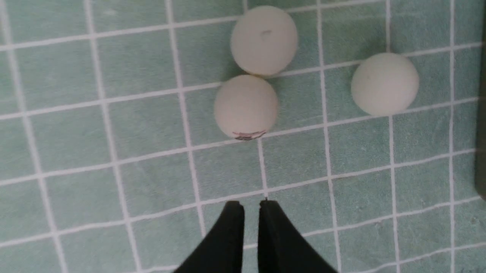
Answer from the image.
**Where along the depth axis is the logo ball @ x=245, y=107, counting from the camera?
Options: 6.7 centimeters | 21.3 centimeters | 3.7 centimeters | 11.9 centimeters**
21.3 centimeters

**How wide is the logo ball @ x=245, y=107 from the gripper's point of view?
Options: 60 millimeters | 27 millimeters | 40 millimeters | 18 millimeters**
40 millimeters

